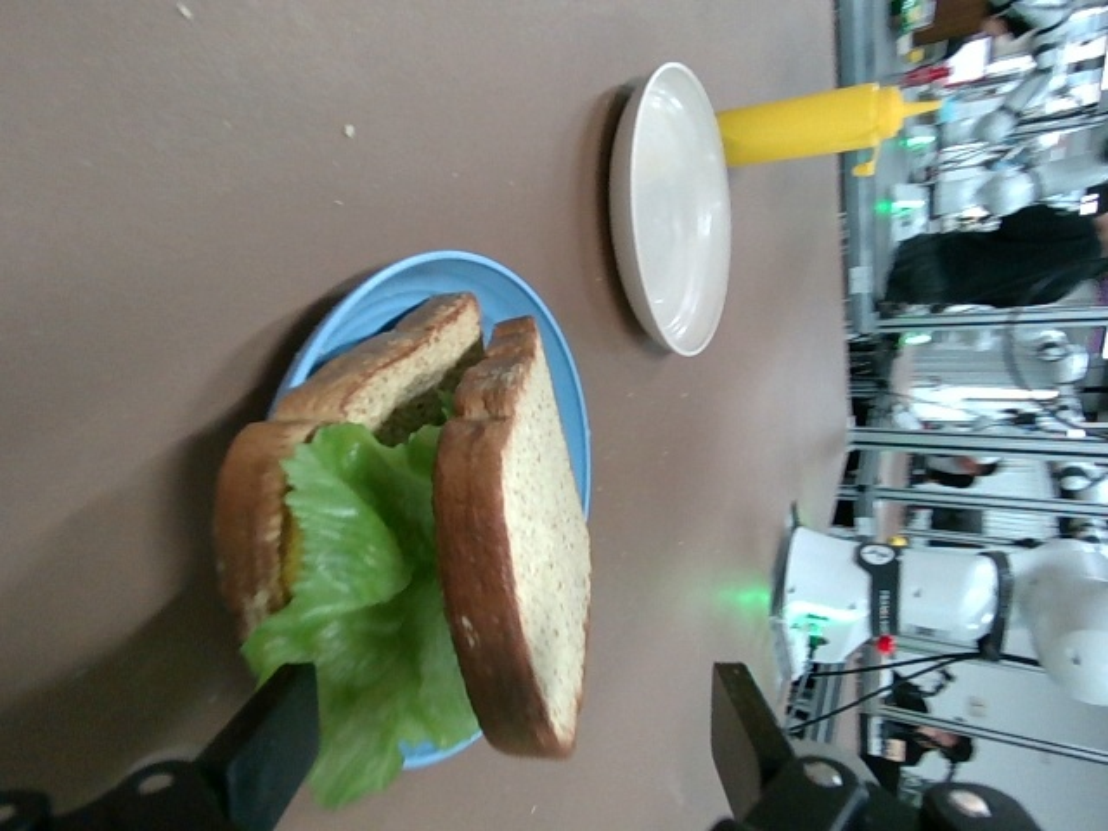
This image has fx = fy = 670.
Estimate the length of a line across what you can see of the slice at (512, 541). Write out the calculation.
Actual size ≈ 13.0 cm
Endpoints: (491, 339), (535, 756)
Size in pixels = √((535 - 491)² + (756 - 339)²) = 419 px
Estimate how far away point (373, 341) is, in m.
0.24
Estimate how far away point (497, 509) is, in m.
0.16
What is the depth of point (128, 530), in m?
0.19
